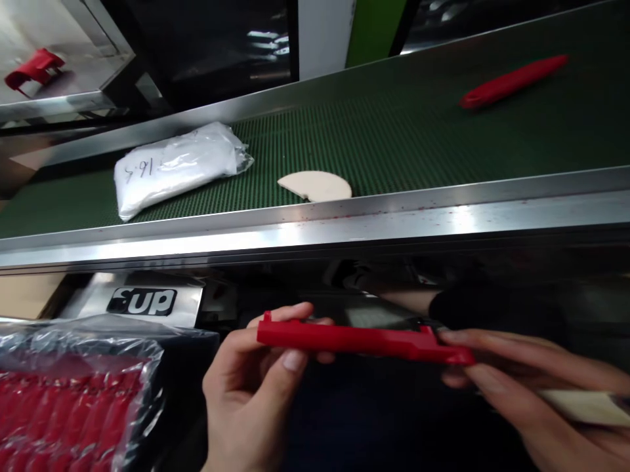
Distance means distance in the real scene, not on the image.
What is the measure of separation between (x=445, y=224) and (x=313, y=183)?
0.143 meters

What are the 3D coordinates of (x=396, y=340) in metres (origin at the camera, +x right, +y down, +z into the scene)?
(0.047, 0.081, 0.133)

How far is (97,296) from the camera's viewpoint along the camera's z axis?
17.19 inches

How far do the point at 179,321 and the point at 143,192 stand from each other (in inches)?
15.23

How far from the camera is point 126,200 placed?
10.47 inches

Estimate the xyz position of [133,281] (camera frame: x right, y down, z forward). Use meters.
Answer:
(-0.460, 0.153, 0.457)

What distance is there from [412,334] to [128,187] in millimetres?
408

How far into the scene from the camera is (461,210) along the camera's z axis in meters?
0.224

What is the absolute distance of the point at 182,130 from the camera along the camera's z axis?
1.172ft

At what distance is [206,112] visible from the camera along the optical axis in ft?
1.147

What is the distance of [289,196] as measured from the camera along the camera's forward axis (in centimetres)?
26.5

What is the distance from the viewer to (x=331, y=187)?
0.246 meters

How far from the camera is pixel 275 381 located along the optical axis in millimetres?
125

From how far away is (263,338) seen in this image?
0.124 metres

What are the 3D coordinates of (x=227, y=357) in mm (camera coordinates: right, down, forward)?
(-57, 106, 128)
